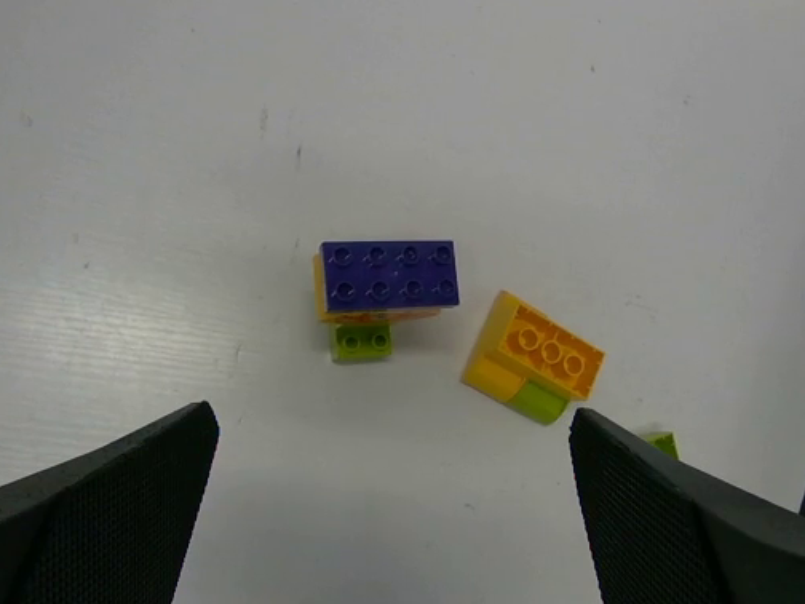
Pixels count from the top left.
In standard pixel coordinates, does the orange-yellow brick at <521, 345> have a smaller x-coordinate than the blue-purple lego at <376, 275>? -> No.
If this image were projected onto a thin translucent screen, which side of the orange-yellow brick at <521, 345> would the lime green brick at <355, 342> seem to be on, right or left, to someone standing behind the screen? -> Right.
